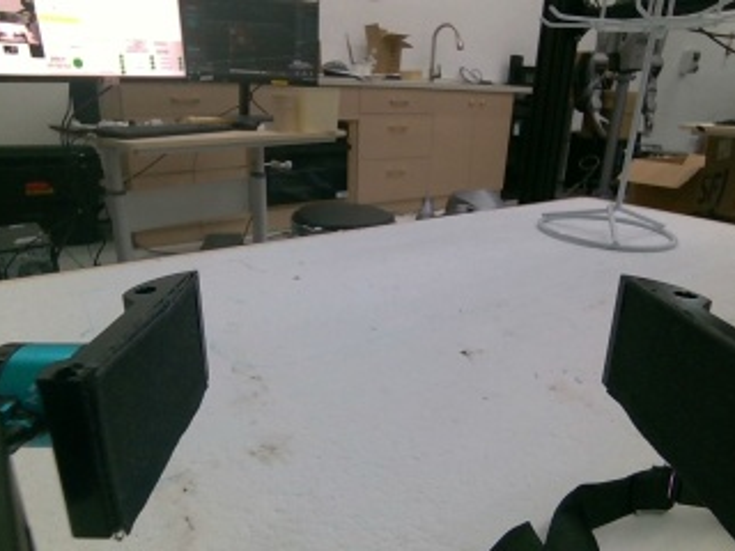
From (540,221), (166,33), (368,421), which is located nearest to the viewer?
(368,421)

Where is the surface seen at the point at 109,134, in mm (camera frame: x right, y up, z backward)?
(-723, 395, -1372)

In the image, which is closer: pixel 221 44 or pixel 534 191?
pixel 534 191

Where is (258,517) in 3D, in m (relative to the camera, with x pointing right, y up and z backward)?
(-0.037, -0.082, -0.168)

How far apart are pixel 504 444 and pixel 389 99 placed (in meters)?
2.89

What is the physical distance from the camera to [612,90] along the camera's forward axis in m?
3.11

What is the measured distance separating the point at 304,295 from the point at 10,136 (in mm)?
2823

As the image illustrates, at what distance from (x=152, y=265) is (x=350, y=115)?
257.3 cm

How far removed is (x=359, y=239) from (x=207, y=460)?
0.32 meters

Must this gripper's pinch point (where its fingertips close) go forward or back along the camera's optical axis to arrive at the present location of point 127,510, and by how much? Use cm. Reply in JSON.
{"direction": "back", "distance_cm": 5.0}

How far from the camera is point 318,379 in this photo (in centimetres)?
25.0

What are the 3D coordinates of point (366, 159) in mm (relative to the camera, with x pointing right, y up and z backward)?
(-8, 684, -2945)

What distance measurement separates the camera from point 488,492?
0.599 ft

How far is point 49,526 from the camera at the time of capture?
0.527 feet

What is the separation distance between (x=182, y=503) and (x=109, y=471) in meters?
0.13

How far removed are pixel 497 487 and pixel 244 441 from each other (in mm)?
101

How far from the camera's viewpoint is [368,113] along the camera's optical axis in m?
2.85

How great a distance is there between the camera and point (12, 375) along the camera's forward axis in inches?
2.61

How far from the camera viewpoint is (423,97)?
2.99 meters

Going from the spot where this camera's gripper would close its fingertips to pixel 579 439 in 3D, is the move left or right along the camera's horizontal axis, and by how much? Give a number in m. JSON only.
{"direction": "right", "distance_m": 0.083}

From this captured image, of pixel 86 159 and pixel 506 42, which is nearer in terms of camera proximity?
pixel 86 159

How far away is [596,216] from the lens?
59.3 cm

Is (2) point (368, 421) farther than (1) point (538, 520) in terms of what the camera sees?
Yes

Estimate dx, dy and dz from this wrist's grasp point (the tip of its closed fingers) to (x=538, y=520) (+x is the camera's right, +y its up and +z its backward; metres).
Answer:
(0.052, -0.077, -0.058)

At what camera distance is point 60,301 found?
328 mm

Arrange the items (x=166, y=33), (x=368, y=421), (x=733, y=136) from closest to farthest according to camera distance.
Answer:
(x=368, y=421)
(x=166, y=33)
(x=733, y=136)

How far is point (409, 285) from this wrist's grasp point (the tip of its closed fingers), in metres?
0.27
